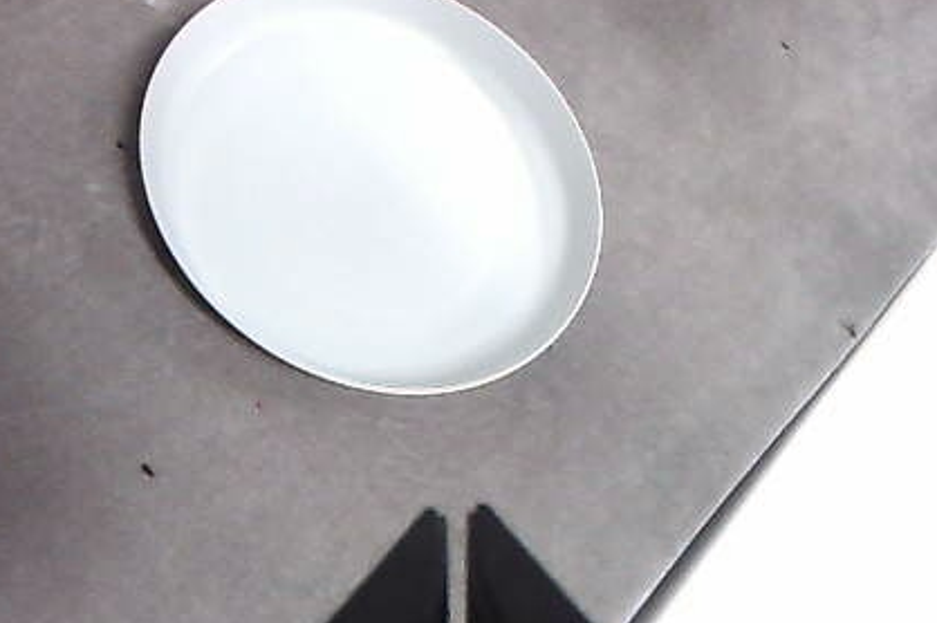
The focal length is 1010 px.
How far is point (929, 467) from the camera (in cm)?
46.3
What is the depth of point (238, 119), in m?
0.397
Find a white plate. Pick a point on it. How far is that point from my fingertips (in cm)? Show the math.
Where the fingertips would meet: pixel (466, 537), depth ≈ 12.3 cm
White plate: pixel (368, 178), depth ≈ 41.0 cm
Ahead = object depth − fingertip depth = 41.0 − 12.3 = 28.7 cm
Right of the fingertips ≈ -3.7 cm
Down from the fingertips ≈ -7.6 cm
Distance = √(ahead² + right² + down²) = √(28.7² + (-3.7)² + (-7.6)²) = 29.9 cm
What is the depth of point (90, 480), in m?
0.329
